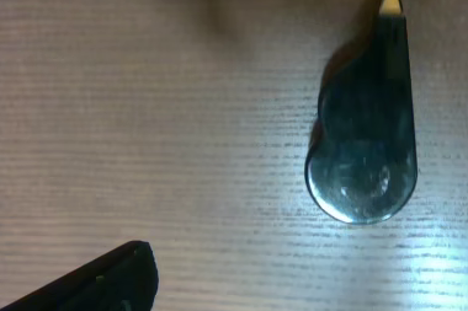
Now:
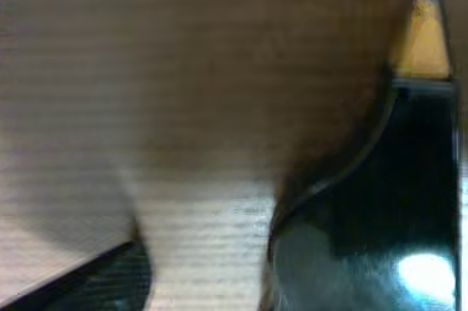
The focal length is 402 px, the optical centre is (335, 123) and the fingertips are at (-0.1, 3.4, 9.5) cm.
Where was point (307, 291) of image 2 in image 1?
[336, 124]
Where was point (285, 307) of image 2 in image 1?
[325, 134]
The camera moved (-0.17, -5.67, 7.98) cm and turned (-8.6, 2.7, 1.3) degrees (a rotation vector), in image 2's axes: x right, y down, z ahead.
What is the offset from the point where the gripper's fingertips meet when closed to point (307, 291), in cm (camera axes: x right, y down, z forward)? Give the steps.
Match in image 1: (336, 124)
Lens distortion: small
With the camera's turn undone = (336, 124) rotated by (8.6, -2.7, -1.3) degrees = (316, 63)
Parallax in y = 63 - 291 = -228 px
Pixels from centre = 63 - 123 = -60 px
Depth = (focal length * move down - pixels from centre * move ahead) / parallax = (402 * (-5.67) - (-60) * 7.98) / (-228) = (-2279.34 - (-478.8)) / (-228) = -1800.54 / (-228) = 7.9 cm
Right of the camera = (x - centre x) * depth / focal length = (307 - 335) * 7.9 / 402 = -0.6 cm
Down from the camera = (y - centre y) * depth / focal length = (291 - 123) * 7.9 / 402 = 3.3 cm
From the fingertips = (right, down, depth) - fingertips = (-0.6, 3.3, 7.9) - (-0.1, 3.4, 9.5) = (-0.5, -0.1, -1.6) cm
If I closed now, would that point be between the fingertips? yes
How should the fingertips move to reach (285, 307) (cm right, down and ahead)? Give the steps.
Match in image 1: (325, 134)
Lens distortion: small
With the camera's turn undone = (325, 134) rotated by (8.6, -2.7, -1.3) degrees = (305, 74)
Parallax in y = 74 - 307 = -233 px
Pixels from centre = 74 - 123 = -49 px
Depth = (focal length * move down - pixels from centre * move ahead) / parallax = (402 * (-5.67) - (-49) * 7.98) / (-233) = (-2279.34 - (-391.02)) / (-233) = -1888.32 / (-233) = 8.1 cm
Right of the camera = (x - centre x) * depth / focal length = (285 - 335) * 8.1 / 402 = -1.0 cm
Down from the camera = (y - centre y) * depth / focal length = (307 - 123) * 8.1 / 402 = 3.7 cm
From the fingertips = (right, down, depth) - fingertips = (-1.0, 3.7, 8.1) - (-0.1, 3.4, 9.5) = (-0.9, 0.3, -1.4) cm
If I closed now, would that point be between the fingertips? yes
